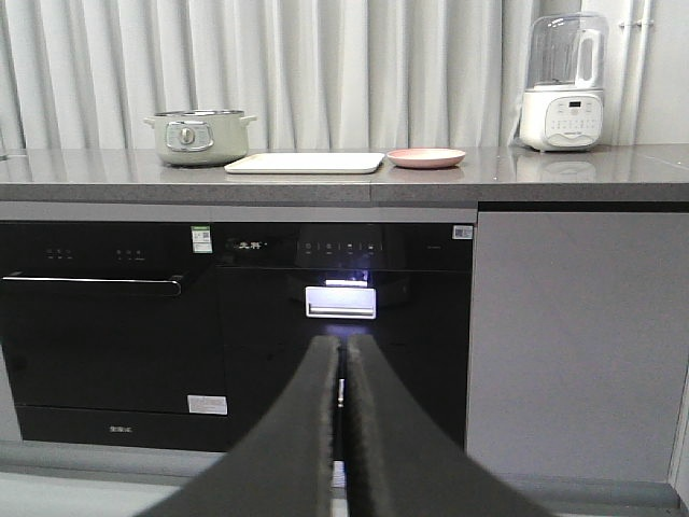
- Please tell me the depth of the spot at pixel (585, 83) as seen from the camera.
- 1.46 m
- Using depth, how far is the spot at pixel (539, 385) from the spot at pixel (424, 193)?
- 0.53 m
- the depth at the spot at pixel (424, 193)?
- 1.13 m
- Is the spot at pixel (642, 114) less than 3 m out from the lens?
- yes
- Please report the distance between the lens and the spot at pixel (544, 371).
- 1.23 m
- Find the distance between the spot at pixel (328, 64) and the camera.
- 1.70 m
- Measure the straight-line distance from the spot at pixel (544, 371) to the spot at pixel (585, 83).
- 0.79 m
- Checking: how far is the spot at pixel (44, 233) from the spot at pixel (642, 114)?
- 1.68 m
